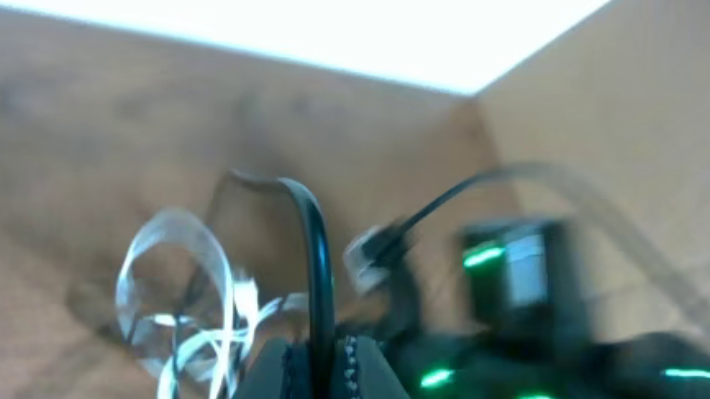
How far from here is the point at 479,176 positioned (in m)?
0.913

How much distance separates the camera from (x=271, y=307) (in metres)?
0.510

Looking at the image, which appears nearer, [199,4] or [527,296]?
[527,296]

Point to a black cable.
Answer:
(317,253)

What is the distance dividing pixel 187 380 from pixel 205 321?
0.052 metres

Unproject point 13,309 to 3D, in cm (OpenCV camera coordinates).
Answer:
(-23.9, 7.7, 36.0)

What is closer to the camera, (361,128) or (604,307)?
(361,128)

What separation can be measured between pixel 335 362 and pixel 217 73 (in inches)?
21.53

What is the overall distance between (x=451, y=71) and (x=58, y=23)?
0.600 meters

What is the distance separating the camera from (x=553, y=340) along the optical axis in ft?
0.978

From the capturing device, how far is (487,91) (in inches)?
39.14

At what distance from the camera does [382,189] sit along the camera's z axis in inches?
28.00

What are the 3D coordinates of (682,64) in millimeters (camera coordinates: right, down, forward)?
(465, -192, 775)

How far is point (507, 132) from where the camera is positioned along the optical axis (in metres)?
0.973

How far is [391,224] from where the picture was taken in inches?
27.23

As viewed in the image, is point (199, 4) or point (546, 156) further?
point (546, 156)

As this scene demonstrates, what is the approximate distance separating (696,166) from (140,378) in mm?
763

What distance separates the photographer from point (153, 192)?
473 millimetres
